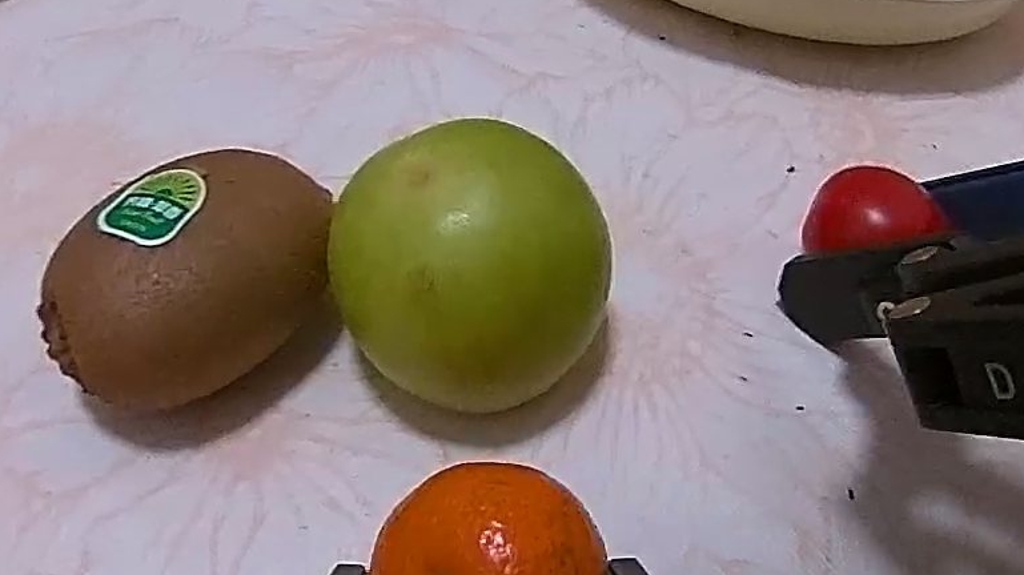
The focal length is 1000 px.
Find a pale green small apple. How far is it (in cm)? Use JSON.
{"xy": [466, 240], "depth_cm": 16.7}
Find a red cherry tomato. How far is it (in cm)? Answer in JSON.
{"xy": [866, 204], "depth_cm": 20.0}
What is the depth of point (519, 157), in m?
0.176
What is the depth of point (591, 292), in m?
0.181
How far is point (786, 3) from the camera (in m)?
0.244
